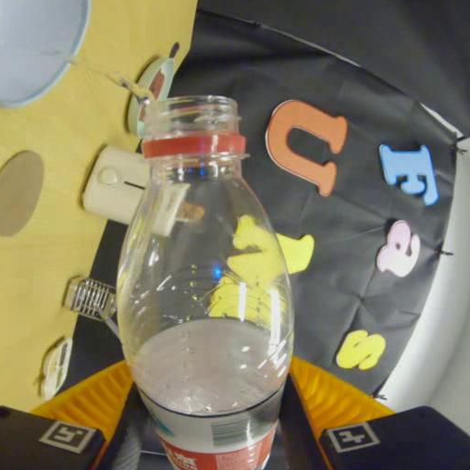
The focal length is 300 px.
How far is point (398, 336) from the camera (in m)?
1.184
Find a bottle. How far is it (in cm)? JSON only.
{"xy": [205, 308], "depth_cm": 8.6}
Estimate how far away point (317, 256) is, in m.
0.998
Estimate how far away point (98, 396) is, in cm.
9.6
